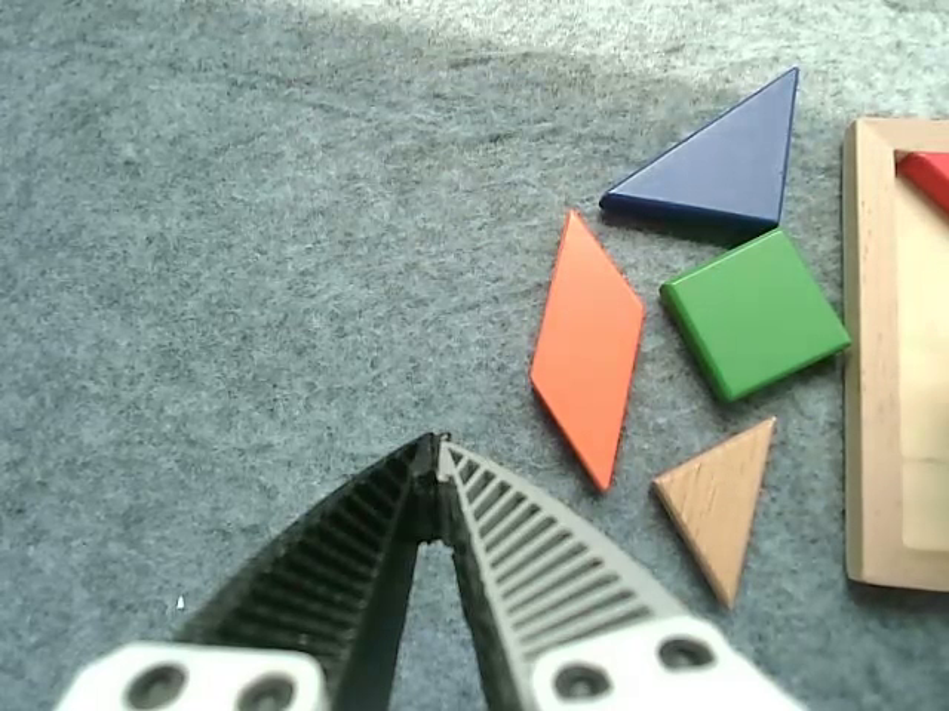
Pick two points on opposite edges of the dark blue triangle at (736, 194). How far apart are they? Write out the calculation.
Real size ≈ 3.2 cm
Endpoints: (695, 133), (761, 231)
Apparent size = √((761 − 695)² + (231 − 133)²) = 118 px
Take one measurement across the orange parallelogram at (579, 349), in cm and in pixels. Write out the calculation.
Real size ≈ 2.5 cm
Endpoints: (538, 341), (635, 360)
Apparent size = √((635 − 538)² + (360 − 341)²) = 99 px
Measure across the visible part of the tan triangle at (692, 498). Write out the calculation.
Real size ≈ 2.3 cm
Endpoints: (658, 491), (753, 512)
Apparent size = √((753 − 658)² + (512 − 491)²) = 97 px
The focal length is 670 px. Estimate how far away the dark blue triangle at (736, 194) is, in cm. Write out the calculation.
Distance from the camera = focal length × real size ÷ apparent size = 670 × 3.2 ÷ 118 = 18.2 cm
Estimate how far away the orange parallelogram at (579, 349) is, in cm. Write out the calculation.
Distance from the camera = focal length × real size ÷ apparent size = 670 × 2.5 ÷ 99 = 16.9 cm
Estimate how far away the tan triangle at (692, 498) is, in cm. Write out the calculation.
Distance from the camera = focal length × real size ÷ apparent size = 670 × 2.3 ÷ 97 = 15.9 cm
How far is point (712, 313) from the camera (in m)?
0.173
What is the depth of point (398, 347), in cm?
18.7
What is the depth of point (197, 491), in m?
0.184
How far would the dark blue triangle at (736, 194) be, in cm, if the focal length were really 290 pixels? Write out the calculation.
Distance from the camera = focal length × real size ÷ apparent size = 290 × 3.2 ÷ 118 = 7.9 cm
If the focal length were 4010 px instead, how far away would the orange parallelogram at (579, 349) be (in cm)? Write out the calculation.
Distance from the camera = focal length × real size ÷ apparent size = 4010 × 2.5 ÷ 99 = 101.3 cm
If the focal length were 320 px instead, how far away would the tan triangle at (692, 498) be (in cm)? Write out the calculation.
Distance from the camera = focal length × real size ÷ apparent size = 320 × 2.3 ÷ 97 = 7.6 cm
